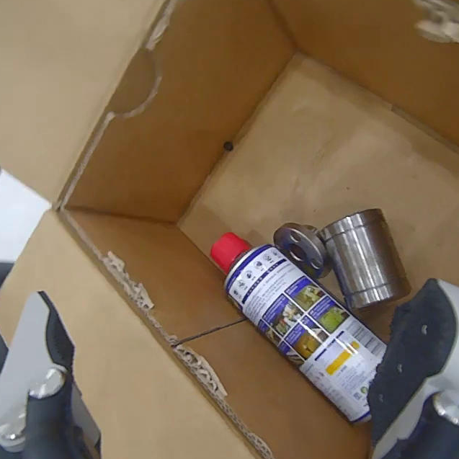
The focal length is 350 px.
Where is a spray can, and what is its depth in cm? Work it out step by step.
Pixel: (312, 330)
Edges: (275, 345), (327, 294)
Span in pixels = √((327 - 275)² + (345 - 294)²) = 73 px
True span ≈ 6.0 cm
Distance from the camera = focal length · true span / span in pixels = 350 · 6.0 / 73 = 28.8 cm
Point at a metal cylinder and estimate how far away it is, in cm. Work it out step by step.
Pixel: (370, 272)
Edges: (348, 215), (380, 302)
Span in pixels = √((380 - 348)² + (302 - 215)²) = 93 px
True span ≈ 7.1 cm
Distance from the camera = focal length · true span / span in pixels = 350 · 7.1 / 93 = 26.7 cm
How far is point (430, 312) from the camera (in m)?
0.09
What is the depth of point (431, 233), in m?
0.28
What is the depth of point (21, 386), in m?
0.09
